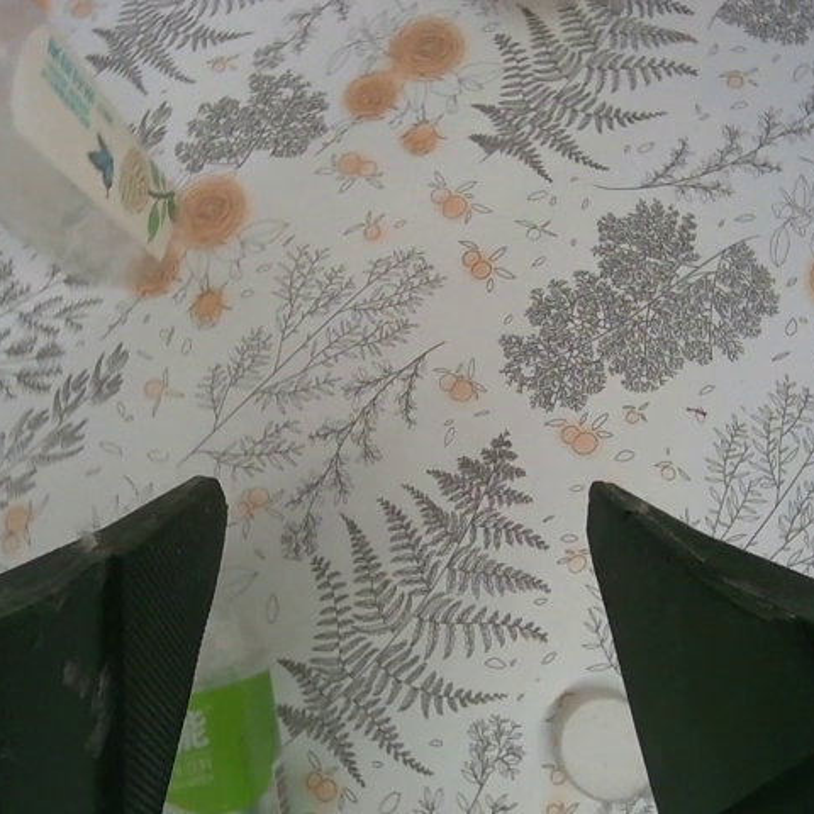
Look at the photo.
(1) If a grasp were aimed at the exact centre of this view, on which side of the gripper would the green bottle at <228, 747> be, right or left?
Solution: Left.
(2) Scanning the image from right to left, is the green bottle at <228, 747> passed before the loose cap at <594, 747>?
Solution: No.
